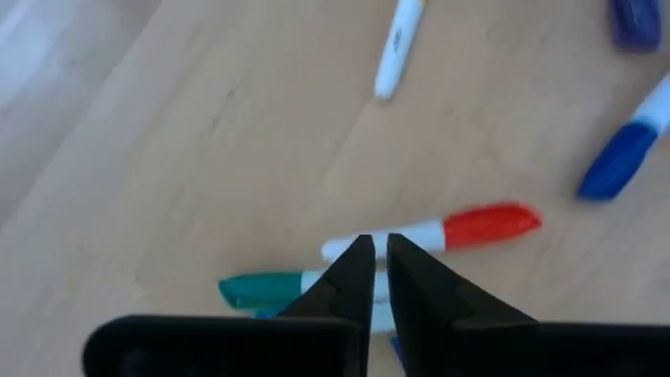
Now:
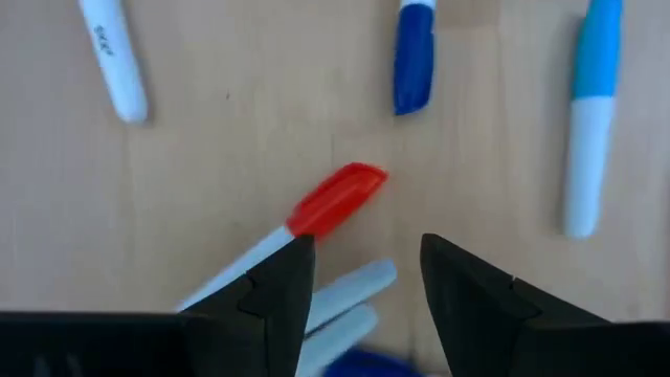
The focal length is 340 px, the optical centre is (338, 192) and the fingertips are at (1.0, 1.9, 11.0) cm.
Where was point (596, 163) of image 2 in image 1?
out of view
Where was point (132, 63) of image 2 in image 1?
[401, 62]
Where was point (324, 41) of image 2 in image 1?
[547, 114]
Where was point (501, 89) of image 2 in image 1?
out of view
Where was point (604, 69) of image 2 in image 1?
out of view
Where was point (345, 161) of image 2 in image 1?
[514, 199]
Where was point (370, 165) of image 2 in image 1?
[532, 214]
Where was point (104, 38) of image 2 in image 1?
[398, 38]
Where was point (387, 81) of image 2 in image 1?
[582, 169]
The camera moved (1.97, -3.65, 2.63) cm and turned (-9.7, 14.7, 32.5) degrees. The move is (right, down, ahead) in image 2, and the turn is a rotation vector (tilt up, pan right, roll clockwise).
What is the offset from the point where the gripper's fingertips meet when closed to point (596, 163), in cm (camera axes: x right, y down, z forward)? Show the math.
Match in image 1: out of view, so can't triangulate
Estimated depth: about 12.2 cm
Right of the camera = (x - centre x) * depth / focal length = (596 - 338) * 12.2 / 340 = 9.3 cm
Down from the camera = (y - centre y) * depth / focal length = (163 - 192) * 12.2 / 340 = -1.0 cm
From the fingertips = (right, down, depth) - fingertips = (9.3, -1.0, 12.2) - (1.0, 1.9, 11.0) = (8.3, -2.9, 1.2) cm
Between the fingers? no
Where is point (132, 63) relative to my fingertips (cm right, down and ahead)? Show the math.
Match in image 1: (401, 62)
Lens distortion: small
Without the rotation = (401, 62) rotated by (9.7, -14.7, -32.5) degrees = (214, 1)
Shift in x = 214 - 132 = 82 px
Pixels from centre = 214 - 338 = -124 px
Depth = (focal length * move right - pixels from centre * move ahead) / shift = (340 * 1.97 - (-124) * 2.63) / 82 = (669.8 - (-326.12)) / 82 = 995.92 / 82 = 12.1 cm
Right of the camera = (x - centre x) * depth / focal length = (132 - 338) * 12.1 / 340 = -7.3 cm
Down from the camera = (y - centre y) * depth / focal length = (63 - 192) * 12.1 / 340 = -4.6 cm
From the fingertips = (right, down, depth) - fingertips = (-7.3, -4.6, 12.1) - (1.0, 1.9, 11.0) = (-8.3, -6.5, 1.1) cm
Between the fingers? no
